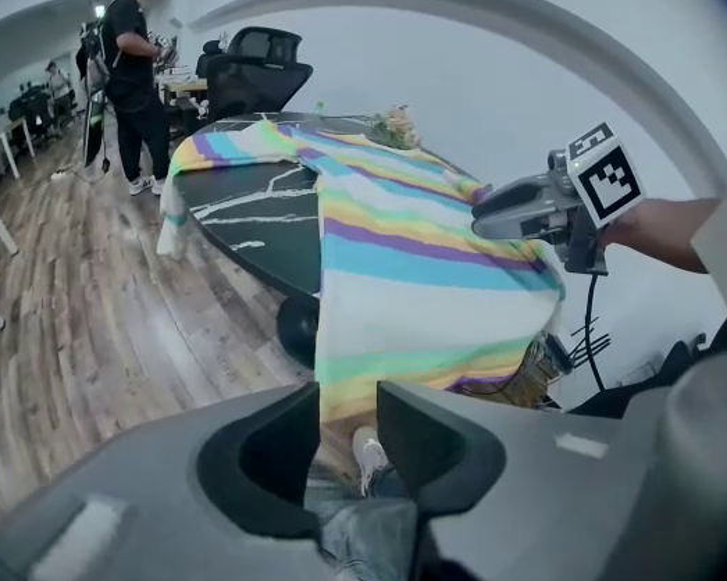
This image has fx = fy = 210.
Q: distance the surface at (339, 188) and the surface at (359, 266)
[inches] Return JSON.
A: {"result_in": 4.5}
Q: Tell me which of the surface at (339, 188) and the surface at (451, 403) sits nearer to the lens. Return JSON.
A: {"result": "surface at (451, 403)"}
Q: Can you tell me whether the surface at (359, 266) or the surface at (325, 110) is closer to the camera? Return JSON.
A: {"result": "surface at (359, 266)"}
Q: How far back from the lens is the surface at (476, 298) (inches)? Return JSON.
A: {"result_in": 7.9}
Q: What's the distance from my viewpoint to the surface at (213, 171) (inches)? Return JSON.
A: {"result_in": 7.7}
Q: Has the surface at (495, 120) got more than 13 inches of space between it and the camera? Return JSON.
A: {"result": true}
